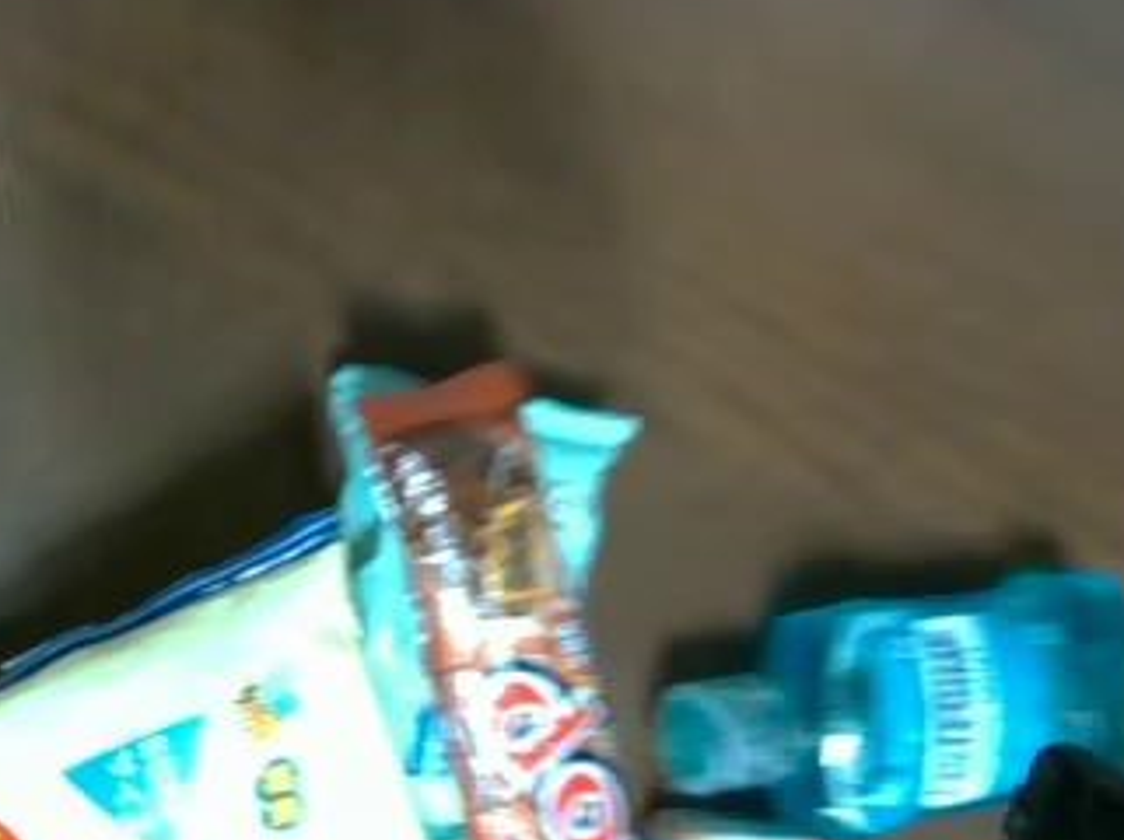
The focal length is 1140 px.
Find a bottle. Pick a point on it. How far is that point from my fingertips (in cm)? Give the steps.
Where the fingertips would meet: at (445, 810), depth ≈ 9.5 cm
Bottle: at (894, 715), depth ≈ 33.4 cm
Forward = object depth - fingertip depth = 33.4 - 9.5 = 23.9 cm
Right of the fingertips ≈ 13.0 cm
Down from the fingertips ≈ 5.7 cm
Distance = sqrt(forward^2 + right^2 + down^2) = sqrt(23.9^2 + 13.0^2 + 5.7^2) = 27.8 cm
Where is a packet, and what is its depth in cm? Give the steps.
Pixel: (453, 442)
Edge pixels: (443, 710), (594, 675)
Size in the image = sqrt((594 - 443)^2 + (710 - 675)^2) = 155 px
Real size ≈ 4.1 cm
Distance = focal length * real size / size in the image = 1140 * 4.1 / 155 = 30.2 cm
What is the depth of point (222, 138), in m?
0.30
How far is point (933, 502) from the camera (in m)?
0.39
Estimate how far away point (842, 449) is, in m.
0.38
